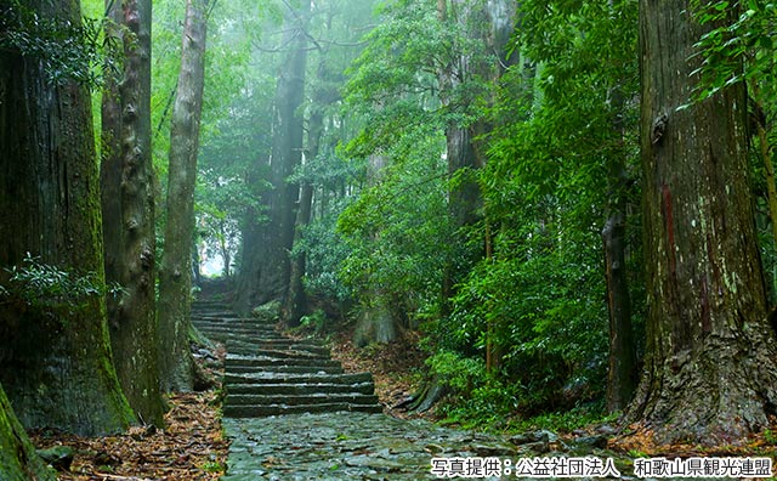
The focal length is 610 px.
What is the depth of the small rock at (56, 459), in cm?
352.3
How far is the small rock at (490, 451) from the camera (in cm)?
383.6
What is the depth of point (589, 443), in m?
3.941
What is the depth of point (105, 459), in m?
3.973
